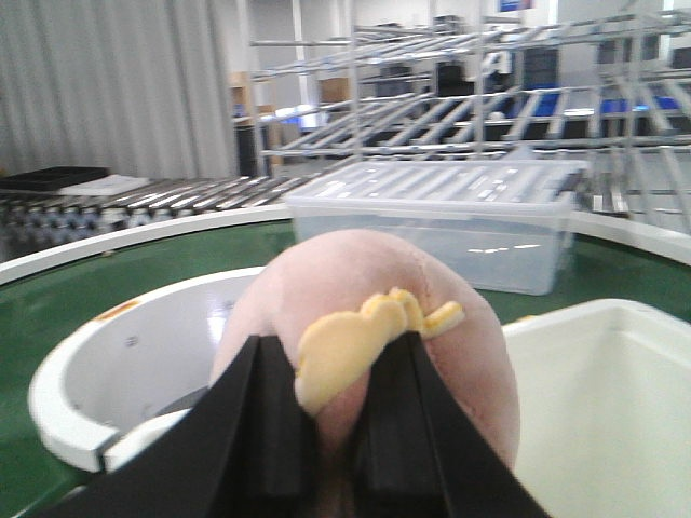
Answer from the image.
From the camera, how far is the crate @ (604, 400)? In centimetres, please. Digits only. 43.2
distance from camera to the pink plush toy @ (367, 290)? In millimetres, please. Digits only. 120
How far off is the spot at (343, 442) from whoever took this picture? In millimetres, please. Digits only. 102
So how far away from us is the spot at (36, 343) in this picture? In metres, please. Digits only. 0.979
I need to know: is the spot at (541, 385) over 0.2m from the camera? Yes.
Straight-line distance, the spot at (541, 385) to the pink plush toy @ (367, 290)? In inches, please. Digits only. 13.8
